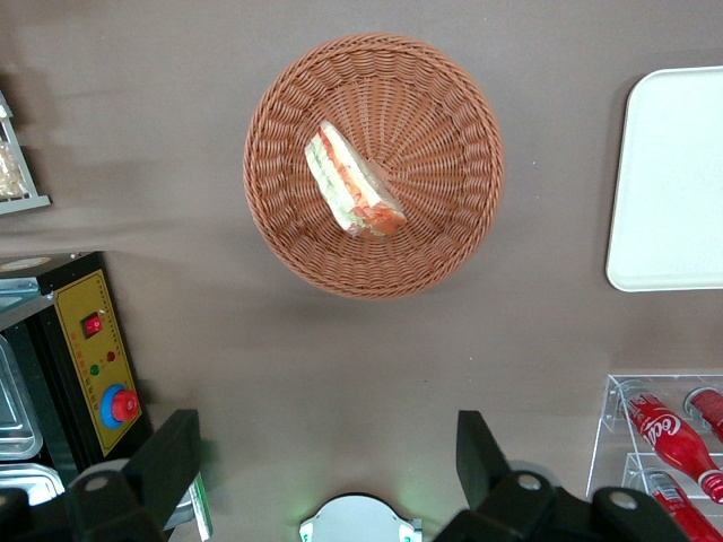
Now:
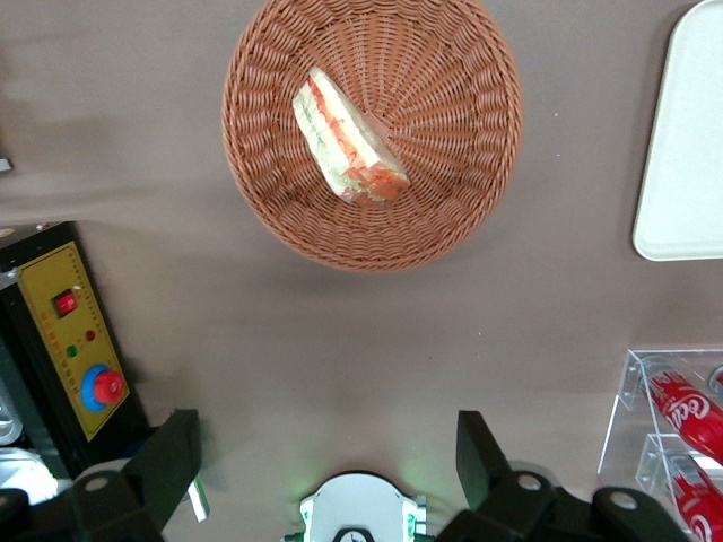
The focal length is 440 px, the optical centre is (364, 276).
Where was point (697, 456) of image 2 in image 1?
[672, 472]
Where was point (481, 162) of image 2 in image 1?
[469, 202]
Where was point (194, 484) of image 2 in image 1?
[199, 502]
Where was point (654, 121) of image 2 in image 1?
[619, 169]
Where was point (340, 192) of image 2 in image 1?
[347, 227]
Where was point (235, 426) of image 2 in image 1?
[240, 447]
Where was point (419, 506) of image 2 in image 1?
[415, 529]
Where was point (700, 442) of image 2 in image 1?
[673, 457]
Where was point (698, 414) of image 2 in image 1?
[670, 432]
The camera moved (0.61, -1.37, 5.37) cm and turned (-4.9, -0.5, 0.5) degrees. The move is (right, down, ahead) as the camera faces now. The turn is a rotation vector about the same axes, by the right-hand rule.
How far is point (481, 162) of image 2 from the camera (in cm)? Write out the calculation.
Same point in image 1: (469, 202)
Lens distortion: small
With the camera's turn undone = (469, 202) rotated by (4.9, 0.5, -0.5) degrees = (474, 161)
Disparity in x = 474 - 481 = -7 px, too small to triangulate
Depth ≈ 45.8 cm
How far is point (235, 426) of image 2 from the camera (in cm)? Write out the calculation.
Same point in image 1: (240, 447)
Lens distortion: small
With the camera's turn undone = (240, 447) rotated by (4.9, 0.5, -0.5) degrees = (249, 406)
Disparity in y = 406 - 426 = -20 px
Pixels from centre = 406 - 276 = 130 px
Depth = (focal length * move down - pixels from centre * move ahead) / disparity = (440 * (-1.37) - 130 * 5.37) / (-20) = (-602.8 - 698.1) / (-20) = -1300.9 / (-20) = 65.0 cm
